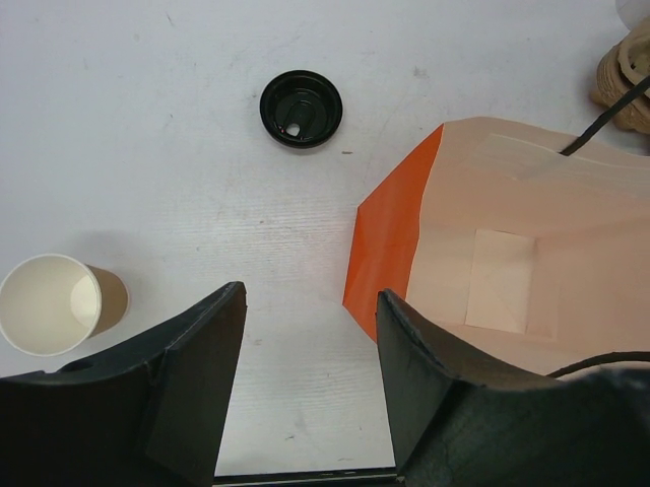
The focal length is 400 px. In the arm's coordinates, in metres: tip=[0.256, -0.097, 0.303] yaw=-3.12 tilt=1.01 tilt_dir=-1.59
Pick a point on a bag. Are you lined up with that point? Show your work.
Bag: at (513, 240)
Spot straight below the gripper: (305, 295)
Offset right in the picture ~ 0.234 m
Offset up in the picture ~ 0.064 m
Picture right, in the arm's axes = (cos(yaw), sin(yaw)) = (cos(-3.12), sin(-3.12)) = (-1.000, -0.022)
Picture up, in the arm's axes = (-sin(yaw), cos(yaw)) = (0.022, -1.000)
Move = offset right * picture right + offset up * picture up = 0.234 * (-1.000, -0.022) + 0.064 * (0.022, -1.000) = (-0.233, -0.069) m
Target = tip + move = (0.256, -0.097) + (-0.233, -0.069) = (0.023, -0.166) m
Length of the move = sqrt((-0.233)**2 + (-0.069)**2) = 0.243 m
Lined up (within 0.02 m)? 0.243 >= 0.02, so no
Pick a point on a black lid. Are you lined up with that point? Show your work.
Black lid: at (301, 106)
Spot straight below the gripper: (305, 295)
Offset right in the picture ~ -0.009 m
Offset up in the picture ~ 0.211 m
Picture right, in the arm's axes = (cos(yaw), sin(yaw)) = (cos(-3.12), sin(-3.12)) = (-1.000, -0.022)
Picture up, in the arm's axes = (-sin(yaw), cos(yaw)) = (0.022, -1.000)
Move = offset right * picture right + offset up * picture up = -0.009 * (-1.000, -0.022) + 0.211 * (0.022, -1.000) = (0.014, -0.211) m
Target = tip + move = (0.256, -0.097) + (0.014, -0.211) = (0.270, -0.308) m
Length of the move = sqrt(0.014**2 + (-0.211)**2) = 0.211 m
Lined up (within 0.02 m)? 0.211 >= 0.02, so no
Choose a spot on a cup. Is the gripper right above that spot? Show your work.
Cup: at (59, 301)
Spot straight below the gripper: (305, 295)
Offset right in the picture ~ -0.254 m
Offset up in the picture ~ -0.010 m
Picture right, in the arm's axes = (cos(yaw), sin(yaw)) = (cos(-3.12), sin(-3.12)) = (-1.000, -0.022)
Picture up, in the arm's axes = (-sin(yaw), cos(yaw)) = (0.022, -1.000)
Move = offset right * picture right + offset up * picture up = -0.254 * (-1.000, -0.022) + (-0.010) * (0.022, -1.000) = (0.254, 0.016) m
Target = tip + move = (0.256, -0.097) + (0.254, 0.016) = (0.510, -0.081) m
Length of the move = sqrt(0.254**2 + 0.016**2) = 0.255 m
Lined up (within 0.02 m)? 0.255 >= 0.02, so no
